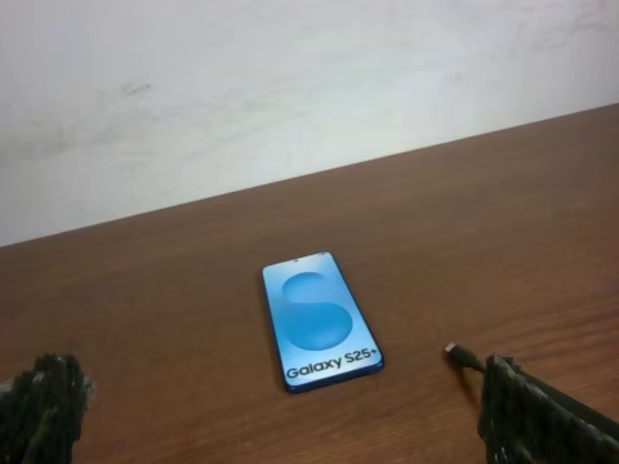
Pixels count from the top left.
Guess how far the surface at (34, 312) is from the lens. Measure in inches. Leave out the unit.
16.9
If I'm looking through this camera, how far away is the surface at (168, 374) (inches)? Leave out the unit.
13.0
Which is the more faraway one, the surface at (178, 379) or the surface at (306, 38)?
surface at (306, 38)
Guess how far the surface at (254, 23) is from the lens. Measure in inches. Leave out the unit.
20.8
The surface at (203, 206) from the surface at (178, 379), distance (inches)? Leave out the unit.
12.5
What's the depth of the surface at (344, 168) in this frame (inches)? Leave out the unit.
25.4
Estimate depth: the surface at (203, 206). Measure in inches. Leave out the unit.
23.5
